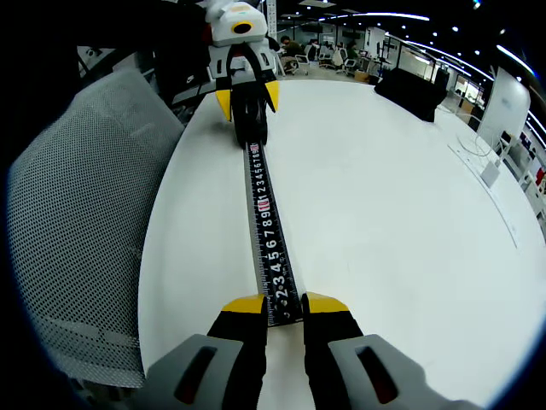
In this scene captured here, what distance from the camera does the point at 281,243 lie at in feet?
0.456

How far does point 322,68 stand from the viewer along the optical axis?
3.512m

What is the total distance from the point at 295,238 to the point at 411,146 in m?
0.285

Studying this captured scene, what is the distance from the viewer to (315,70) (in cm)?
337.3

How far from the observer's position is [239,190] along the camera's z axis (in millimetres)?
196

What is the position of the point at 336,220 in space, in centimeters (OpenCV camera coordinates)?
(5.4, 1.0, 16.7)

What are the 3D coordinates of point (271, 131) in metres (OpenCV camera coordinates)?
(-0.013, -0.127, 0.273)

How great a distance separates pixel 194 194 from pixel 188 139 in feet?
0.504

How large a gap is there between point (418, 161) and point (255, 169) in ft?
0.847

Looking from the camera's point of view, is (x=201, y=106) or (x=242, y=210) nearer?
(x=242, y=210)

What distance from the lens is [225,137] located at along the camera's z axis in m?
0.268

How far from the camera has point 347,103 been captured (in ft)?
1.186

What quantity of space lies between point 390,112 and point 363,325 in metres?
0.470

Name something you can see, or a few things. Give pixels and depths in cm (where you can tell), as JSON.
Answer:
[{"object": "case", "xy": [249, 120], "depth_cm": 20.7}, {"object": "grey mesh chair", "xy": [78, 222]}]

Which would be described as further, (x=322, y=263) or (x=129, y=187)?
(x=129, y=187)

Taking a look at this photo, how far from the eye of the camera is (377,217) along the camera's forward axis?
0.549 feet

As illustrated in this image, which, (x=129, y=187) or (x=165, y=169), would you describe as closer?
(x=129, y=187)

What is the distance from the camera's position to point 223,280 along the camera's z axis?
0.136 metres
